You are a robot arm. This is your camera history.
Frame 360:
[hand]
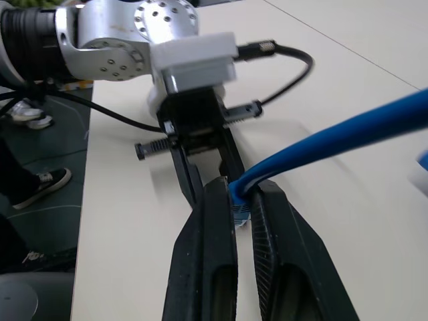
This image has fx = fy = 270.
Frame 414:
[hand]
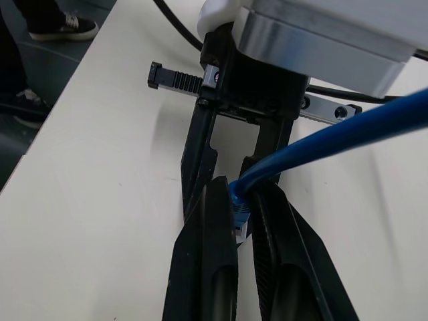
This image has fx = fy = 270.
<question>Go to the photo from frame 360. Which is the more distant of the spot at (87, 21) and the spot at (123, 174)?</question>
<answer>spot at (123, 174)</answer>
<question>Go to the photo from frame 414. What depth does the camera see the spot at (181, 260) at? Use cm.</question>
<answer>6.2</answer>
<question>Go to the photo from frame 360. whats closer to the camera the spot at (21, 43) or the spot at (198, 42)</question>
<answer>spot at (198, 42)</answer>
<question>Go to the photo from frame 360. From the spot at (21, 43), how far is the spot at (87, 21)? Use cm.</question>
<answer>5.3</answer>
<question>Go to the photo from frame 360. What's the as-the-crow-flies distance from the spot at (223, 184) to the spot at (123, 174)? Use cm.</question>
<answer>18.4</answer>
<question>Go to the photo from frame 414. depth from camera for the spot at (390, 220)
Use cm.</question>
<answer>18.0</answer>
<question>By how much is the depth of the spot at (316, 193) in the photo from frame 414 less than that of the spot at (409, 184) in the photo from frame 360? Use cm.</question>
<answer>4.5</answer>
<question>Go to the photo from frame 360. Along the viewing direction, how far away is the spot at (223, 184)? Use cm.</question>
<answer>8.4</answer>
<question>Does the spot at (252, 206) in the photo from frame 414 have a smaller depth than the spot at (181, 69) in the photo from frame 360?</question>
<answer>Yes.</answer>
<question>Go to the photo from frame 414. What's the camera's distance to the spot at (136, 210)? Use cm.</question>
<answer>14.6</answer>
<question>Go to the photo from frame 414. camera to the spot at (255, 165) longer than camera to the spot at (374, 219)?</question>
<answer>No.</answer>
